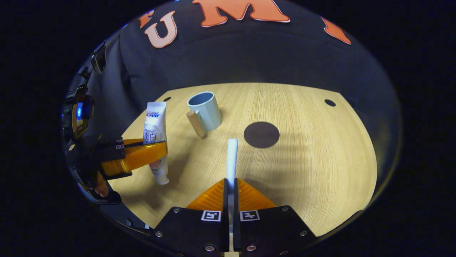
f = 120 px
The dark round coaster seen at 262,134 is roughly 3.3 in across.
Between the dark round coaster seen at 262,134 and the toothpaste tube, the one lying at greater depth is the dark round coaster.
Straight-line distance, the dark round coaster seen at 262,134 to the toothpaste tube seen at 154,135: 8.6 in.
